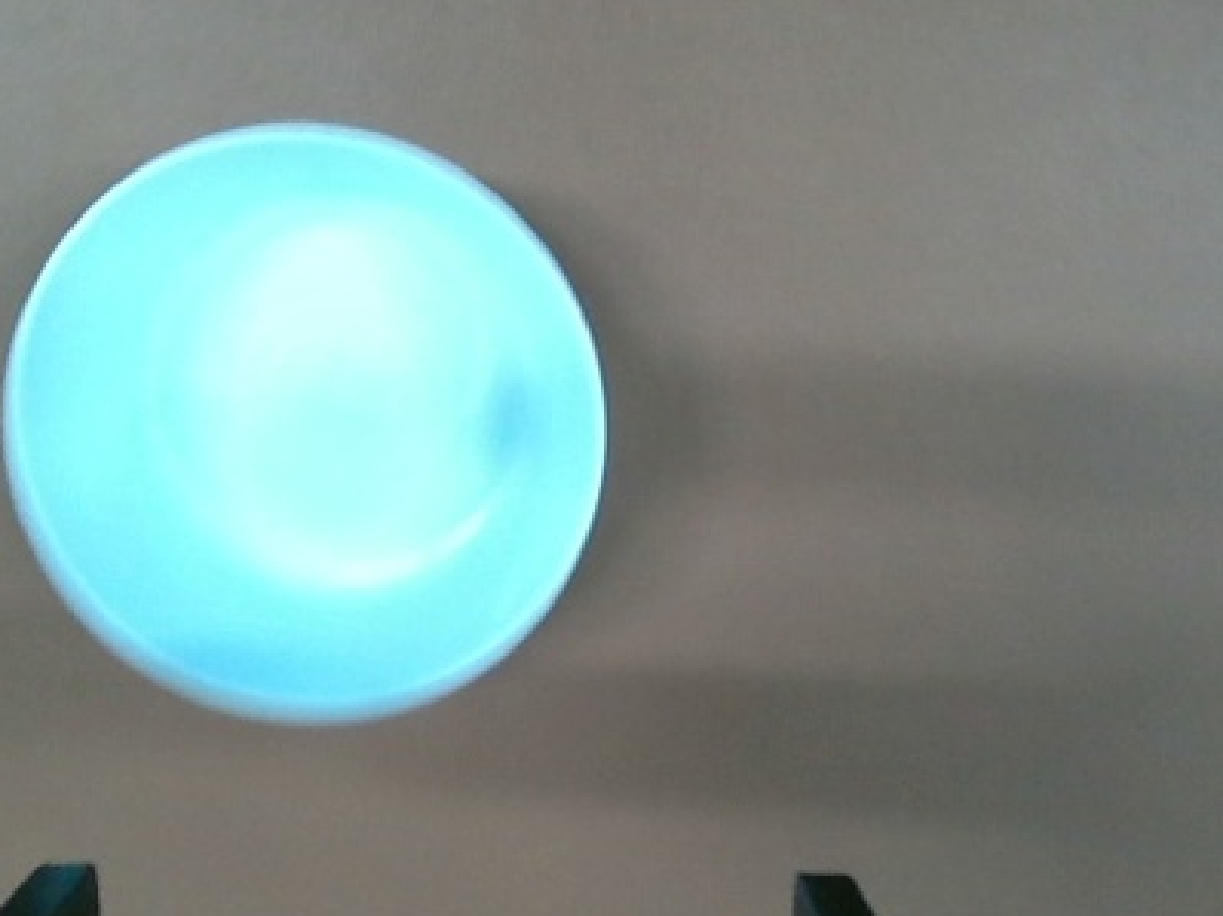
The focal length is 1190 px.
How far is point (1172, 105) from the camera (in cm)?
26.2
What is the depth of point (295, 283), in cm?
26.5
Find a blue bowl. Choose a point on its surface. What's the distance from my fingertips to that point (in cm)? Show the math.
Where the fingertips would meet: at (456, 899), depth ≈ 16.4 cm
Blue bowl: at (304, 433), depth ≈ 27.5 cm
Forward = object depth - fingertip depth = 27.5 - 16.4 = 11.1 cm
Right of the fingertips ≈ -4.2 cm
Down from the fingertips ≈ -6.8 cm
Straight-line distance = sqrt(forward^2 + right^2 + down^2) = sqrt(11.1^2 + (-4.2)^2 + (-6.8)^2) = 13.7 cm
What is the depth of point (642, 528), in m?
0.283
